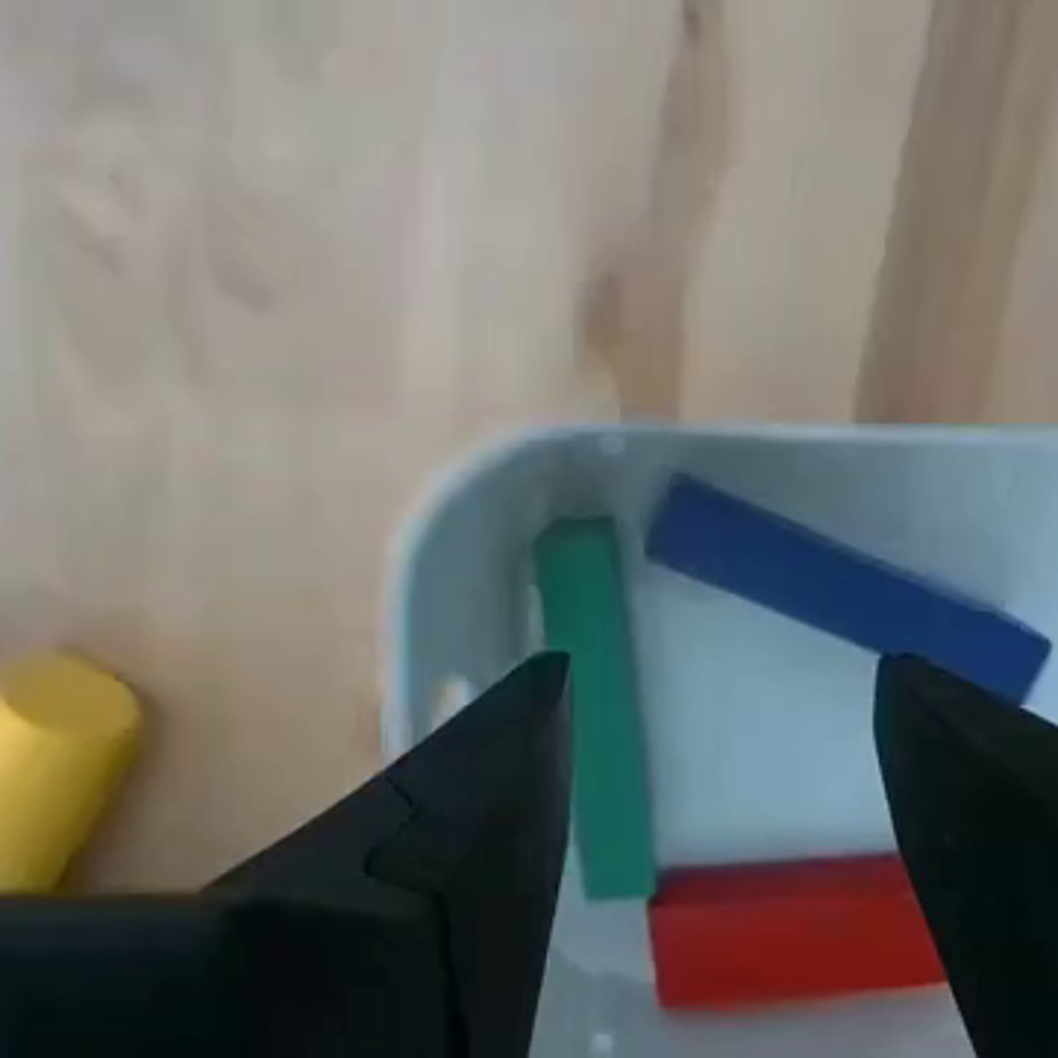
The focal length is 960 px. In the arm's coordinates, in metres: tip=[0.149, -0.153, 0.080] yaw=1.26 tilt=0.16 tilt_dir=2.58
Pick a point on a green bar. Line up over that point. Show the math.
Green bar: at (598, 706)
Spot straight below the gripper: (662, 553)
Gap right in the image ≈ -0.014 m
Gap up in the image ≈ -0.031 m
Image right, in the arm's axes = (cos(yaw), sin(yaw)) = (cos(1.26), sin(1.26)) = (0.306, 0.952)
Image up, in the arm's axes = (-sin(yaw), cos(yaw)) = (-0.952, 0.306)
Move = gap right × image right + gap up × image up = -0.014 × (0.306, 0.952) + (-0.031) × (-0.952, 0.306) = (0.025, -0.023) m
Target = tip + move = (0.149, -0.153) + (0.025, -0.023) = (0.174, -0.176) m
Length of the move = √(0.025² + (-0.023)²) = 0.034 m
Lined up before the move (within 0.02 m)? 0.034 ≥ 0.02, so no
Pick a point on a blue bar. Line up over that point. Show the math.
Blue bar: at (841, 592)
Spot straight below the gripper: (662, 553)
Gap right in the image ≈ 0.036 m
Gap up in the image ≈ -0.008 m
Image right, in the arm's axes = (cos(yaw), sin(yaw)) = (cos(1.26), sin(1.26)) = (0.306, 0.952)
Image up, in the arm's axes = (-sin(yaw), cos(yaw)) = (-0.952, 0.306)
Move = gap right × image right + gap up × image up = 0.036 × (0.306, 0.952) + (-0.008) × (-0.952, 0.306) = (0.019, 0.032) m
Target = tip + move = (0.149, -0.153) + (0.019, 0.032) = (0.168, -0.121) m
Length of the move = √(0.019² + 0.032²) = 0.037 m
Lined up before the move (within 0.02 m)? 0.037 ≥ 0.02, so no
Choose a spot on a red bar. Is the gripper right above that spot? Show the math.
Red bar: at (783, 927)
Spot straight below the gripper: (662, 553)
Gap right in the image ≈ 0.024 m
Gap up in the image ≈ -0.076 m
Image right, in the arm's axes = (cos(yaw), sin(yaw)) = (cos(1.26), sin(1.26)) = (0.306, 0.952)
Image up, in the arm's axes = (-sin(yaw), cos(yaw)) = (-0.952, 0.306)
Move = gap right × image right + gap up × image up = 0.024 × (0.306, 0.952) + (-0.076) × (-0.952, 0.306) = (0.080, 0.000) m
Target = tip + move = (0.149, -0.153) + (0.080, 0.000) = (0.229, -0.153) m
Length of the move = √(0.080² + 0.000²) = 0.080 m
Lined up (within 0.02 m)? 0.080 ≥ 0.02, so no
